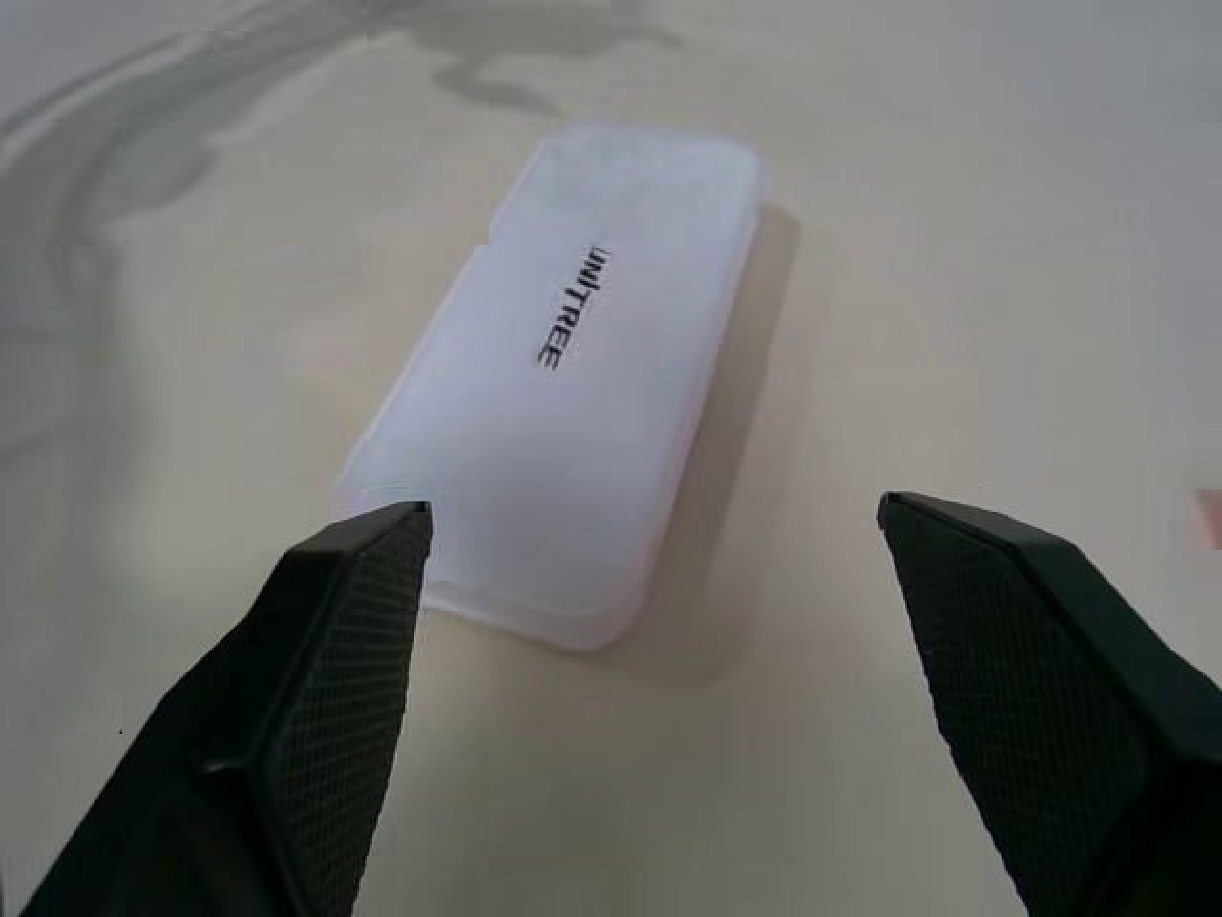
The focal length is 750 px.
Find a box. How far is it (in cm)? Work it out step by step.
Location: (583, 430)
Opposite edges: (428, 327), (699, 412)
Size in the image = √((699 - 428)² + (412 - 327)²) = 284 px
True size ≈ 7.1 cm
Distance = focal length × true size / size in the image = 750 × 7.1 / 284 = 18.8 cm
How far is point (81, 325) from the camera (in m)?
0.225
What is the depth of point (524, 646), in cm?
15.9
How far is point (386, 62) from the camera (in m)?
0.308
